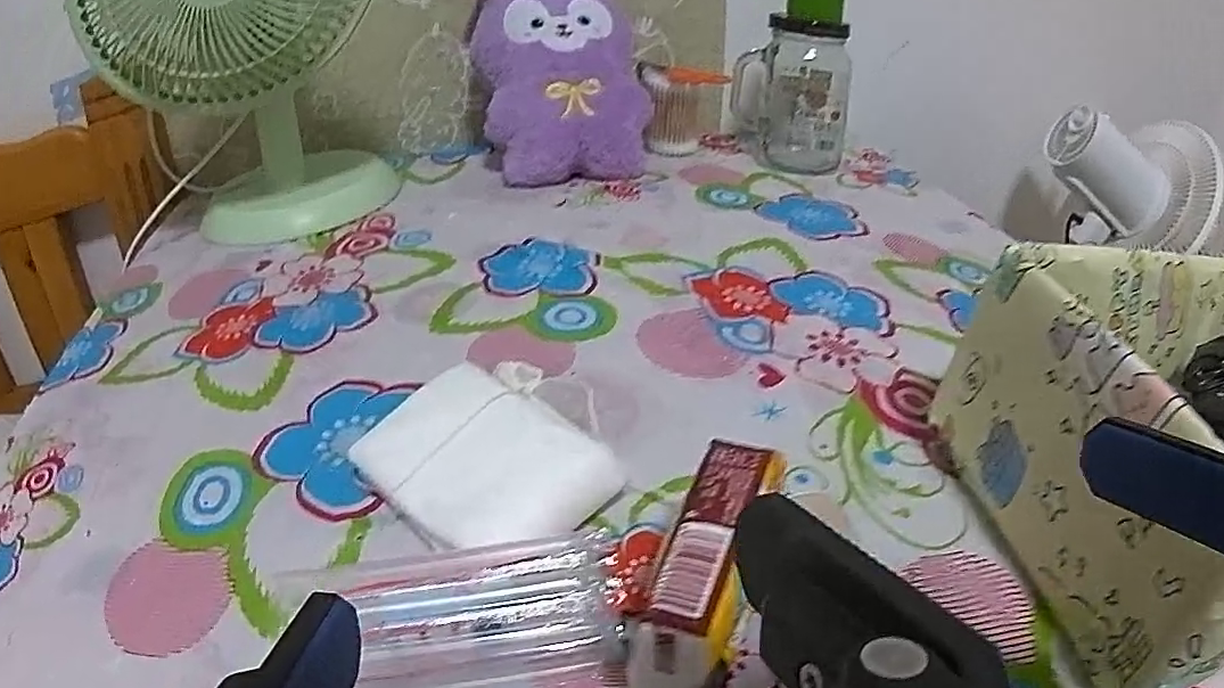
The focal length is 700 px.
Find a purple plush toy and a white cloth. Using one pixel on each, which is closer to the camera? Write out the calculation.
Purple plush toy: at (555, 54), depth ≈ 50.8 cm
White cloth: at (478, 465), depth ≈ 24.9 cm
Compare the depths: 24.9 < 50.8
Answer: white cloth
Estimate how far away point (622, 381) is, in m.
0.327
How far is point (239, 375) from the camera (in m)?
0.337
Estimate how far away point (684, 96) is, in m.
0.573
